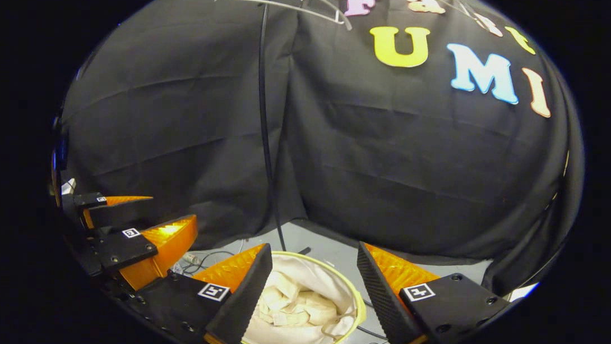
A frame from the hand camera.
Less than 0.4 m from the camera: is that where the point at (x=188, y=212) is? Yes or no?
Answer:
no
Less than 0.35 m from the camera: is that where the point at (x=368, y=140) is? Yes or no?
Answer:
no
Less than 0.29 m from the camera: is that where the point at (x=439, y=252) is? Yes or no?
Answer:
no
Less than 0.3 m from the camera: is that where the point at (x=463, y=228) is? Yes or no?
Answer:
no
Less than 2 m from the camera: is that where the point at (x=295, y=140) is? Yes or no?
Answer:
yes
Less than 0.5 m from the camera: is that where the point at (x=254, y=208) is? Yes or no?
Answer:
no
